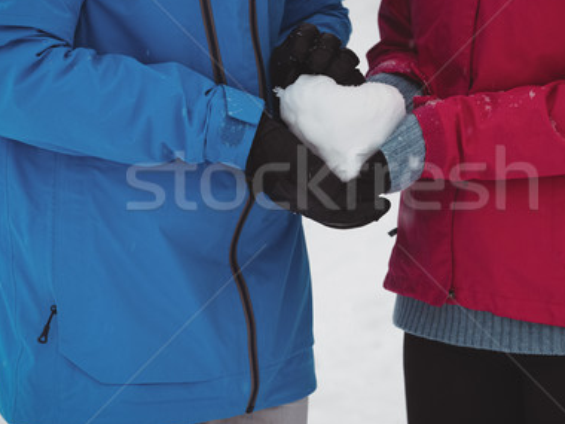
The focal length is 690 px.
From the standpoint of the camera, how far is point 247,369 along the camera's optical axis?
4.93 ft

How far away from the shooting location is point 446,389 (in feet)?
5.23

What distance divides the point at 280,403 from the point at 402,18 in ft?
3.42

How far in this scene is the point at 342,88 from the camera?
1.50 m

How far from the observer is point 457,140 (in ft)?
4.58

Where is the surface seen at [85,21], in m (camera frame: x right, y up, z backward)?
(-0.39, 0.38, -1.40)

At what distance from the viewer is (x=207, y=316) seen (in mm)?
1459

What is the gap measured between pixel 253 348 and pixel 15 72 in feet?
2.40

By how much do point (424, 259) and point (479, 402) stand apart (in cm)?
34

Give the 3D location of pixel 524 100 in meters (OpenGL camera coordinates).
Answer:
(0.48, 0.22, -1.33)

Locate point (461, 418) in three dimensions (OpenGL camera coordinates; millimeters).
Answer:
(411, -474, -1581)

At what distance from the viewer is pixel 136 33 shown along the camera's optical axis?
1.40 meters

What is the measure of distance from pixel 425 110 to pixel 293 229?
43cm

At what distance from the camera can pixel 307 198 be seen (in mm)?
1410

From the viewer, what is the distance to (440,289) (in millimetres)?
1518

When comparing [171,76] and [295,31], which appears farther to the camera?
[295,31]

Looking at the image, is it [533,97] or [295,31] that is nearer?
[533,97]

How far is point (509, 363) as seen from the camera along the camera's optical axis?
58.9 inches

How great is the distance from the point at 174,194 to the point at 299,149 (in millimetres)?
274

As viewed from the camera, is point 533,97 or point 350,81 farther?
point 350,81

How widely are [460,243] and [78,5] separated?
918mm
